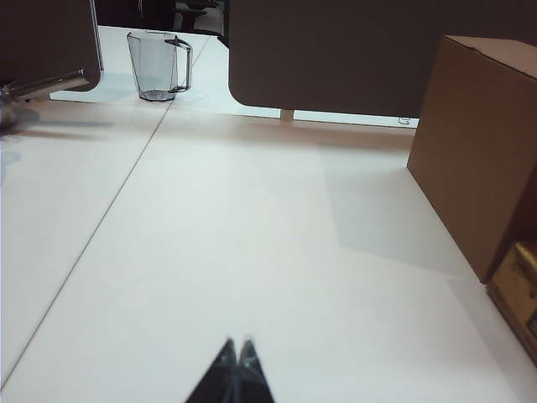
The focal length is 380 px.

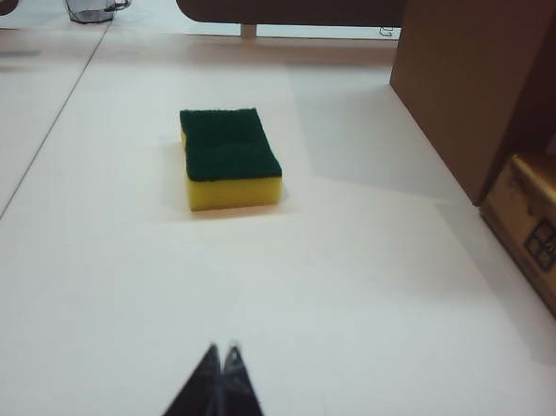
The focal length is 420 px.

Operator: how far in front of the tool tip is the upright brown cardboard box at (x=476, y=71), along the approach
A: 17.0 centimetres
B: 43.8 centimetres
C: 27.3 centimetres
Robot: C
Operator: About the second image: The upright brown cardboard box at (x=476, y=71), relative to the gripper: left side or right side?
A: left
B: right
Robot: B
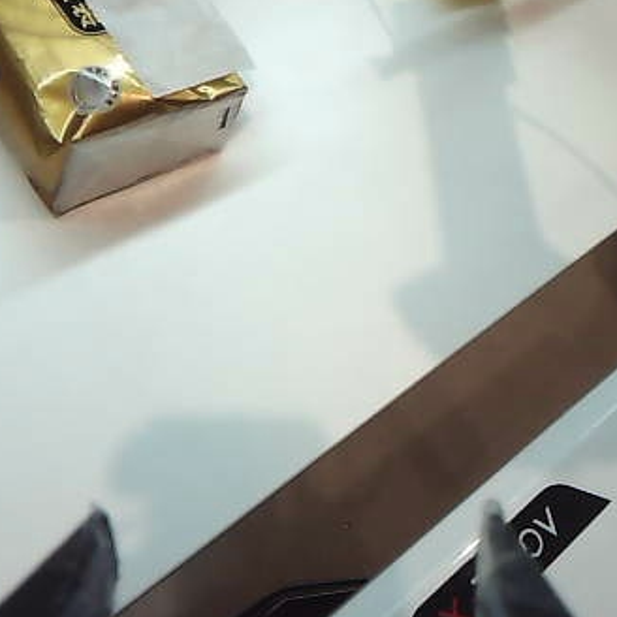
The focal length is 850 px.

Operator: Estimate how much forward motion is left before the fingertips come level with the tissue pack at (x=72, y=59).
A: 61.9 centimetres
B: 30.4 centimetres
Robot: B
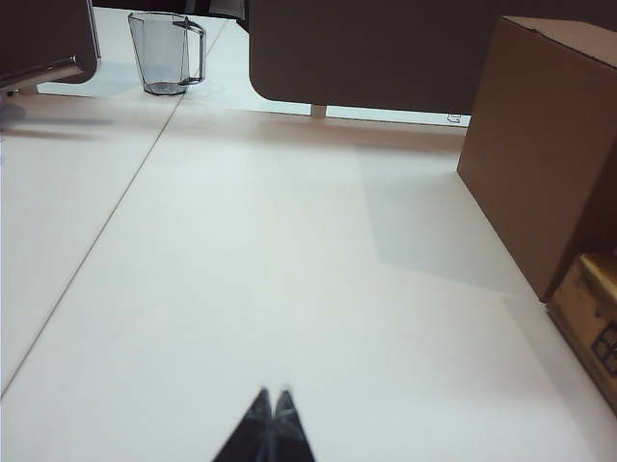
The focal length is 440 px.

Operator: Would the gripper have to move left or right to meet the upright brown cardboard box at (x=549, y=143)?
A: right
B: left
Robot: A
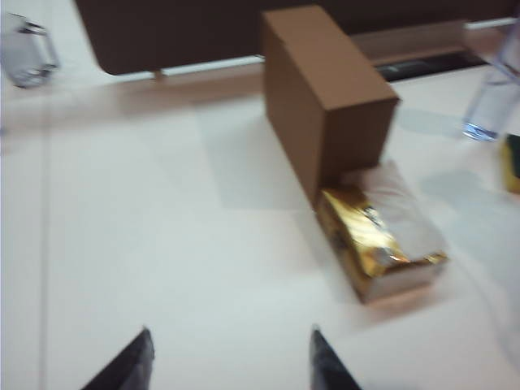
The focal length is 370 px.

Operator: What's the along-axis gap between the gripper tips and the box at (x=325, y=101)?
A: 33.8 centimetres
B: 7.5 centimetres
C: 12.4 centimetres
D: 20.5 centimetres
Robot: A
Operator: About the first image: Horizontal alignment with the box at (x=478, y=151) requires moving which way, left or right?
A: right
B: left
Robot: A
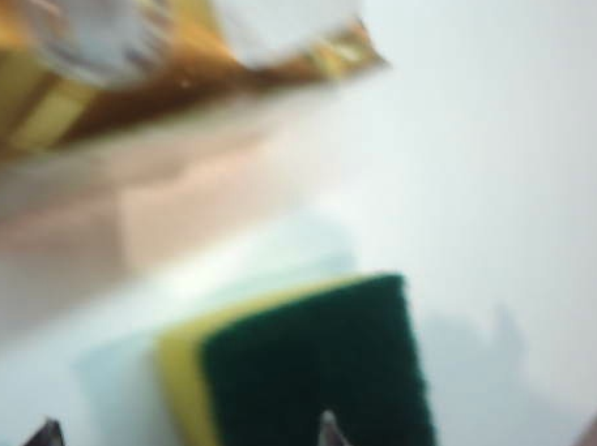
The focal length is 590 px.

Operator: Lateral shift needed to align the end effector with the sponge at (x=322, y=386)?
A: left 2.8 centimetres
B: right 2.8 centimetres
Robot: B
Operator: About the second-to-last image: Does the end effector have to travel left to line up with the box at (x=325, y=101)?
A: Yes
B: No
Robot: B
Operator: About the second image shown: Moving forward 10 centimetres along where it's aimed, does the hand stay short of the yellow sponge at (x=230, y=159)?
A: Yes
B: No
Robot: A
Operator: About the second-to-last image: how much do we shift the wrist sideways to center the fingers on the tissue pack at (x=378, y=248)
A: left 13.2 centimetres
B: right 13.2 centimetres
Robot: B
